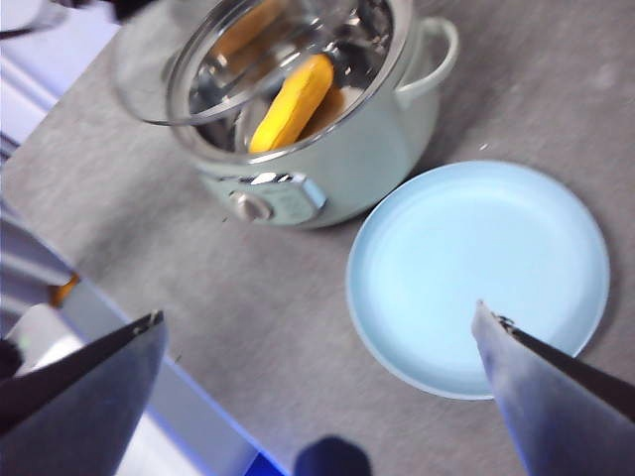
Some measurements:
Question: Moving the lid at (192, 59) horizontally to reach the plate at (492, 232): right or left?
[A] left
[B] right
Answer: B

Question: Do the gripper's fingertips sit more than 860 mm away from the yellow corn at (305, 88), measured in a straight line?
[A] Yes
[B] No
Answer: B

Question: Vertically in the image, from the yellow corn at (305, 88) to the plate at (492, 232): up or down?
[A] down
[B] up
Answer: A

